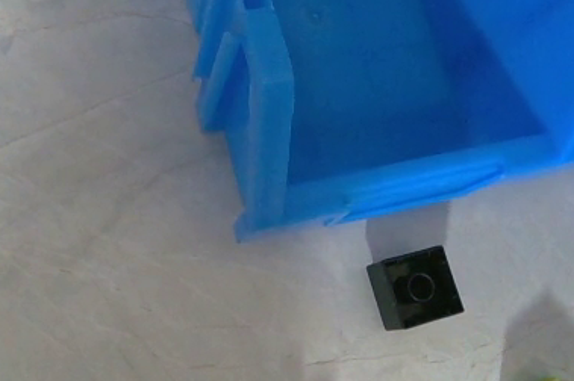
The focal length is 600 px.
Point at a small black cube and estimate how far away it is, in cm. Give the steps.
Pixel: (414, 288)
Opposite edges: (377, 300), (451, 278)
Size in pixels = sqrt((451 - 377)**2 + (300 - 278)**2) = 77 px
True size ~ 3.5 cm
Distance = focal length * true size / size in pixels = 600 * 3.5 / 77 = 27.3 cm
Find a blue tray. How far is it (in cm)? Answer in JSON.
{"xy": [435, 9], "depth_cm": 31.7}
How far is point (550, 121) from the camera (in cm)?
25.6
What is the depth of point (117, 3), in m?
0.301
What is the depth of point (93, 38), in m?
0.294
